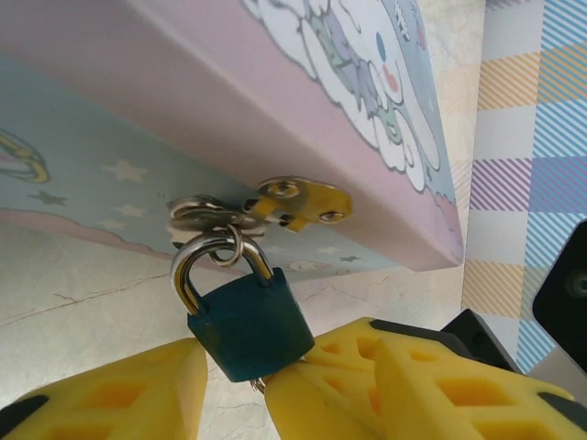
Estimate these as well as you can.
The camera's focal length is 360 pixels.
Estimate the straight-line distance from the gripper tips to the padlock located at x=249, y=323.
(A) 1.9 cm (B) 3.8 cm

(A)

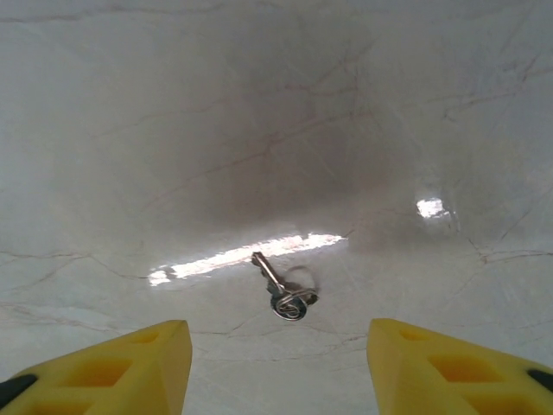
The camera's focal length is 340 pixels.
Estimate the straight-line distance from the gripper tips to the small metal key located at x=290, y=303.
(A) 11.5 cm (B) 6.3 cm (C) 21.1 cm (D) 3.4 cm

(D)

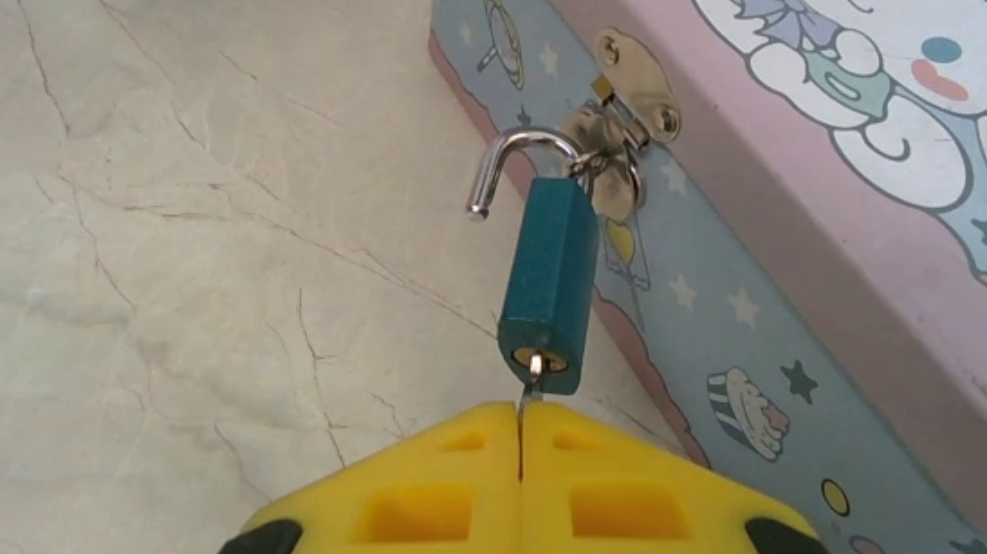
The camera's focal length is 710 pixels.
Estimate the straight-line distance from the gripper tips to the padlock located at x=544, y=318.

1.6 cm

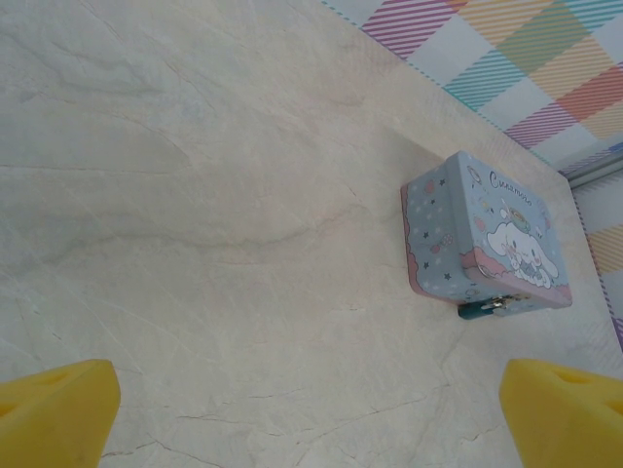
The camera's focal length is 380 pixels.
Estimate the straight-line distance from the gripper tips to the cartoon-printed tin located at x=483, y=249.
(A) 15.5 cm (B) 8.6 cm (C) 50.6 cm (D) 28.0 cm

(D)

